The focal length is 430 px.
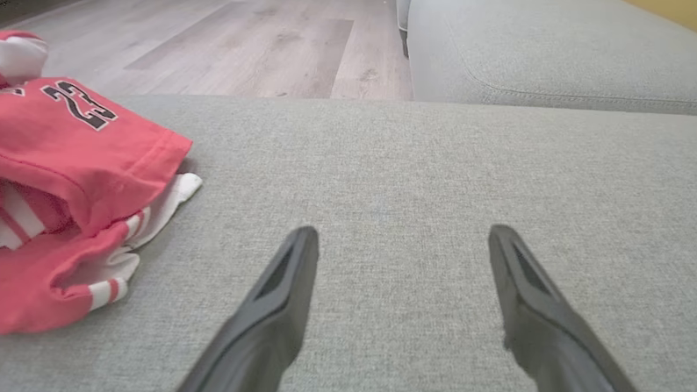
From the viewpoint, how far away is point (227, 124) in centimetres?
34.4

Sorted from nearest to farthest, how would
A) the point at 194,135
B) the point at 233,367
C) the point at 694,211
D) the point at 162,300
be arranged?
the point at 233,367, the point at 162,300, the point at 694,211, the point at 194,135

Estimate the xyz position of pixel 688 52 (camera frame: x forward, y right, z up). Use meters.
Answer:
(0.613, 0.536, 0.230)

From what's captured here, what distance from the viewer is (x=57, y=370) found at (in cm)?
17.0

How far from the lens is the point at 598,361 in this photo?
2.49 inches

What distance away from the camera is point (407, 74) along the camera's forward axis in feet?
5.153

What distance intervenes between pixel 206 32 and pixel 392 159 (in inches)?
76.71

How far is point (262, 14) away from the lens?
2.282 metres

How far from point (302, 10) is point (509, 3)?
5.885ft

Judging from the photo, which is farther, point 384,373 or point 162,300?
point 162,300

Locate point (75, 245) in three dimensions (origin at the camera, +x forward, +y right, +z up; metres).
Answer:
(0.192, -0.114, -0.021)

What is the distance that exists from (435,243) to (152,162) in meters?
0.154

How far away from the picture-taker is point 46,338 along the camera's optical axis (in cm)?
18.0

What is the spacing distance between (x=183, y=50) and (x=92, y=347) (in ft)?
5.874

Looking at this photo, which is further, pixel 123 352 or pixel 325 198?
pixel 325 198

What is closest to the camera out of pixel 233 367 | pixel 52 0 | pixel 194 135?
pixel 233 367

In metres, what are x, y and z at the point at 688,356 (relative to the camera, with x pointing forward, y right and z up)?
(0.154, 0.137, -0.065)

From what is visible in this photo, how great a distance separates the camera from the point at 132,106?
378 mm

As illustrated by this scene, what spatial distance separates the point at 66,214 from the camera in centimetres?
22.3

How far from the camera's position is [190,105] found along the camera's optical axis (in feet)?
1.238

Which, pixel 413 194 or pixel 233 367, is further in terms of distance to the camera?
pixel 413 194

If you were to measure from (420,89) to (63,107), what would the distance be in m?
0.823
